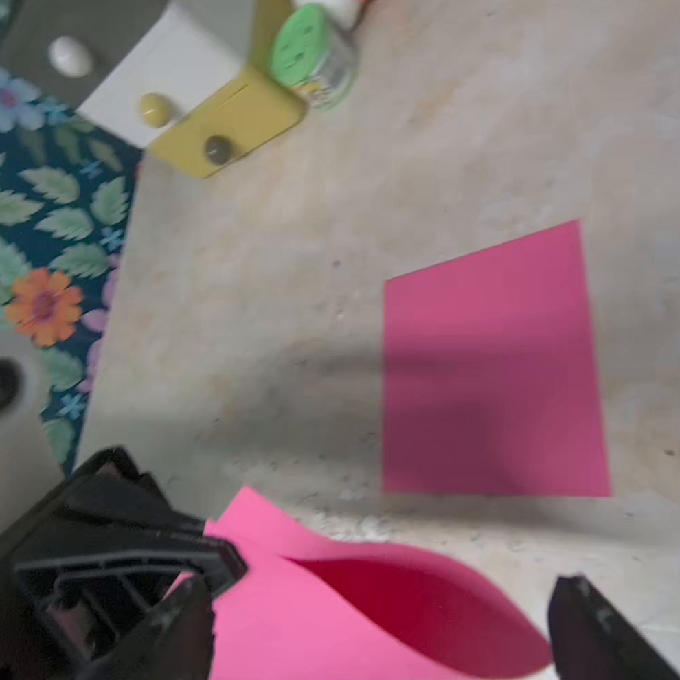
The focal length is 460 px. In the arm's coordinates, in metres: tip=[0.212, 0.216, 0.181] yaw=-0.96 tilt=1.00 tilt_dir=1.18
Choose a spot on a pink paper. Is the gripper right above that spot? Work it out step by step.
Pink paper: at (492, 393)
Spot straight below the gripper: (605, 548)
Gap right in the picture ≈ -0.051 m
Gap up in the picture ≈ 0.077 m
Picture right, in the arm's axes = (cos(yaw), sin(yaw)) = (cos(-0.96), sin(-0.96)) = (0.574, -0.819)
Picture up, in the arm's axes = (-sin(yaw), cos(yaw)) = (0.819, 0.574)
Move = gap right × picture right + gap up × picture up = -0.051 × (0.574, -0.819) + 0.077 × (0.819, 0.574) = (0.034, 0.086) m
Goal = tip + move = (0.212, 0.216) + (0.034, 0.086) = (0.246, 0.302) m
Distance to move = √(0.034² + 0.086²) = 0.092 m
Lined up (within 0.02 m)? 0.092 ≥ 0.02, so no
